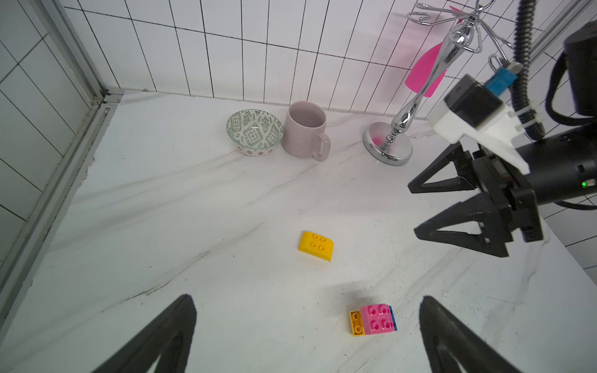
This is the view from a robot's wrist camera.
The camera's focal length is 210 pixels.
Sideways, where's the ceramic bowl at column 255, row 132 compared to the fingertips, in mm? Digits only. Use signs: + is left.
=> 124
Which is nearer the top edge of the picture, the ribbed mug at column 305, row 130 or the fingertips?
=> the ribbed mug at column 305, row 130
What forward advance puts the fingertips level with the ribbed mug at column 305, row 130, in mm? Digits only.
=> 385
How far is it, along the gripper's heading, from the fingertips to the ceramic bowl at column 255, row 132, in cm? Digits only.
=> 42.8
